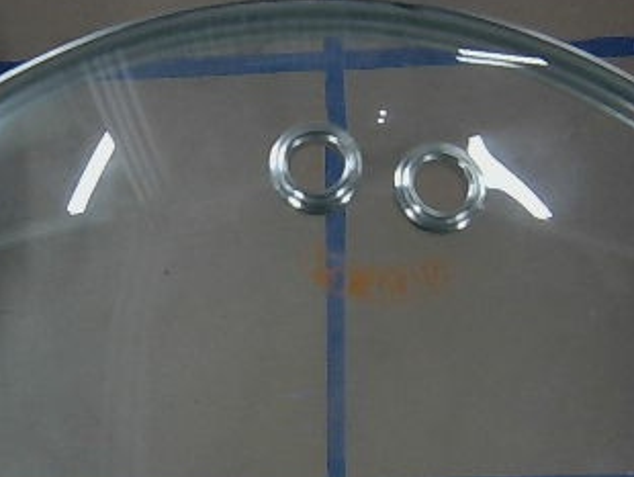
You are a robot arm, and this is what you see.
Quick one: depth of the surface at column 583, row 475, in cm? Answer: approx. 51.2 cm
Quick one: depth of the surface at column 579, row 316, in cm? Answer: approx. 46.0 cm
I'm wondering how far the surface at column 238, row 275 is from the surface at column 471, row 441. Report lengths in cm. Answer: approx. 16.1 cm
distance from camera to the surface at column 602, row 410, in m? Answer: approx. 0.497 m
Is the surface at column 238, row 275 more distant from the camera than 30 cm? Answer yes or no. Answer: yes
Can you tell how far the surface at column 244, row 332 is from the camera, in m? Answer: approx. 0.506 m
